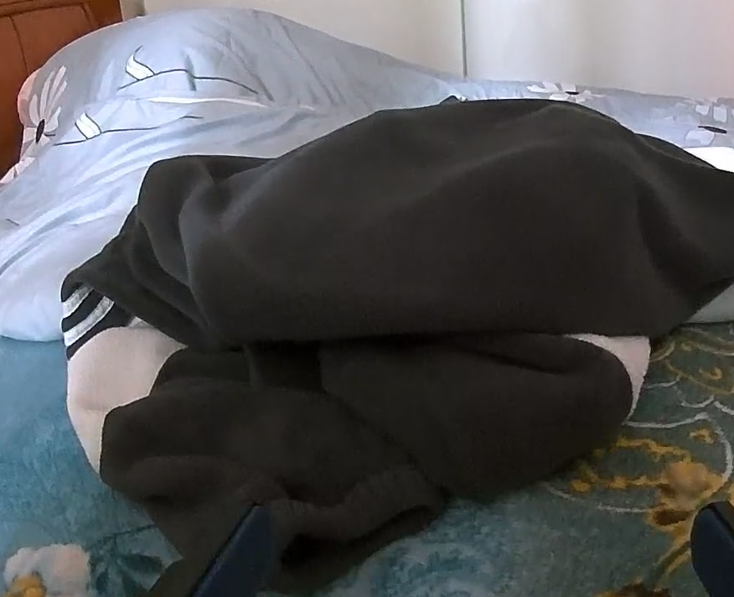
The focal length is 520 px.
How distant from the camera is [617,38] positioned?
1133 millimetres

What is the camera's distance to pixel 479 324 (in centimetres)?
20.1

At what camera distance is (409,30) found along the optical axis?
50.09 inches

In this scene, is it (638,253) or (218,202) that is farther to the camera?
(218,202)

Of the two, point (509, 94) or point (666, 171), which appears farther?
point (509, 94)

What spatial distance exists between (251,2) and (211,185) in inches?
53.28

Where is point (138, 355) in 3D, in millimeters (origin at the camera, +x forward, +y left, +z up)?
(278, 135, -29)

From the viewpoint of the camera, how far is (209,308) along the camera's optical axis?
8.86 inches

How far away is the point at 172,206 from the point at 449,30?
3.983 ft

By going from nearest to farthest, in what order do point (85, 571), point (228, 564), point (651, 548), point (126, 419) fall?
point (228, 564), point (651, 548), point (85, 571), point (126, 419)

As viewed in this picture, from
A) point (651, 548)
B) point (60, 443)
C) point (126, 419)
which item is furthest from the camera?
point (60, 443)

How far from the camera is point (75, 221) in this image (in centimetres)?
47.2

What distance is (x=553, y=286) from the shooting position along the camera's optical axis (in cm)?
20.3

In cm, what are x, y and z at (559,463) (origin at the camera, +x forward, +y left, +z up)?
(17.6, -7.1, -6.2)

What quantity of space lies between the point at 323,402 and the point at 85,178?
0.562 meters

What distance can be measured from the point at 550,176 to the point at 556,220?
0.071 ft

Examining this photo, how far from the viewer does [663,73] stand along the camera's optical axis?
113.4 cm

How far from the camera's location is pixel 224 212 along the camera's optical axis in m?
0.259

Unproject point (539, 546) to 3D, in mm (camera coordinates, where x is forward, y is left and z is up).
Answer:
(149, -55, -82)

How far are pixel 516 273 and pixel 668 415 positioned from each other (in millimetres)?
90

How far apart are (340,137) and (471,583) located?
0.222 m

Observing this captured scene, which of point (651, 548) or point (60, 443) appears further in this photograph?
point (60, 443)

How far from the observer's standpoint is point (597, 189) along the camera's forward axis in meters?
0.212
